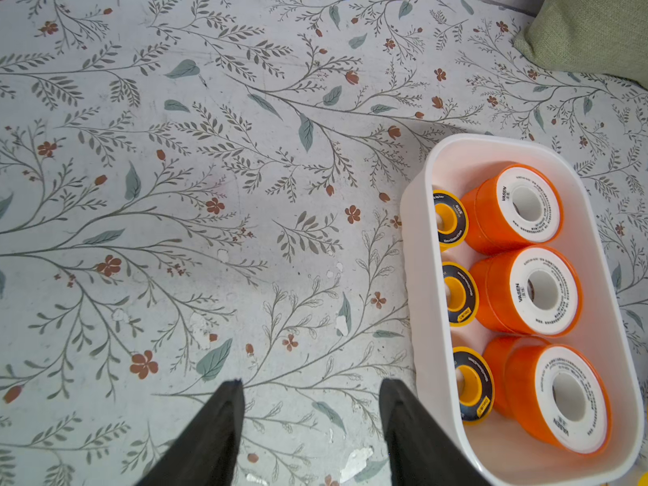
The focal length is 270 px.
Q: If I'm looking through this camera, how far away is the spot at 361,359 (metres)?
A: 0.232 metres.
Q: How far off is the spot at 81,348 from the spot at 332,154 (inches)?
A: 9.8 inches.
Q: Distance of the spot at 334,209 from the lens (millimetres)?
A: 257 millimetres.
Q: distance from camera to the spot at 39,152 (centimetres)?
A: 21.3 centimetres.
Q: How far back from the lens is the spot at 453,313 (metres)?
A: 0.243 metres.
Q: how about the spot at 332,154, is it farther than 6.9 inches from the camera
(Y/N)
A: Y.
